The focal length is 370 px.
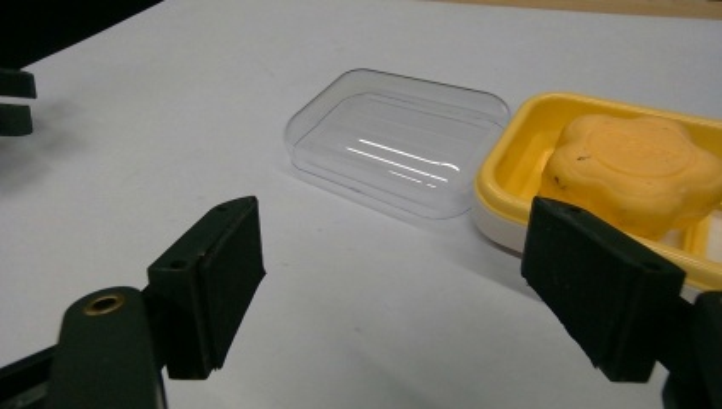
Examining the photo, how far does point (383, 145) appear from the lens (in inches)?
9.73

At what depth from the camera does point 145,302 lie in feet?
0.213

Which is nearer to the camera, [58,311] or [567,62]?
[58,311]

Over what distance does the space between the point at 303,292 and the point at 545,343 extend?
10.9 cm

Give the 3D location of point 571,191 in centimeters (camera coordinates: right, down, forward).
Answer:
(8.7, -0.5, 15.3)

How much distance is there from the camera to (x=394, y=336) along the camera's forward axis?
160 millimetres

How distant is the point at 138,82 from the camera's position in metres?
0.376

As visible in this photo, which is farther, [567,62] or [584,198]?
[567,62]

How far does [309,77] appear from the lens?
0.325m

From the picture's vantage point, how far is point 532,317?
0.157 meters

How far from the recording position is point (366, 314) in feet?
0.555

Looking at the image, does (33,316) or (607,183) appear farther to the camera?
(33,316)

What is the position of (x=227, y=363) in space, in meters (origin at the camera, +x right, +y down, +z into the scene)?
(-0.059, 0.071, 0.163)

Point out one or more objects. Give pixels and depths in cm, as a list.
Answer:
- lid (395, 142): 24.8 cm

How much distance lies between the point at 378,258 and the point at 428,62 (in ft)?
0.651

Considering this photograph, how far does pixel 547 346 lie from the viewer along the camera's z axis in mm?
149

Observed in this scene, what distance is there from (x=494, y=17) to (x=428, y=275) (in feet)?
0.947

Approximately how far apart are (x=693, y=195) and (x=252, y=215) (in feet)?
0.523
